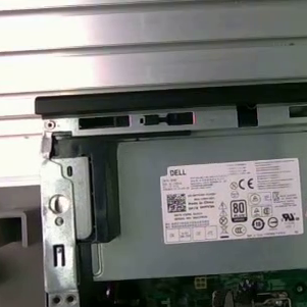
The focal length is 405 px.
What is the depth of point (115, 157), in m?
0.221
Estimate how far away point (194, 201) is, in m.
0.223
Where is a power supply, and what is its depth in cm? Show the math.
Location: (219, 206)
Edges: (204, 135), (213, 273)
Apparent size = √((213 − 204)² + (273 − 135)²) = 138 px
Physical size ≈ 7.6 cm
Distance from the camera = focal length × physical size / apparent size = 405 × 7.6 / 138 = 22.3 cm
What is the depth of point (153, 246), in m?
0.221
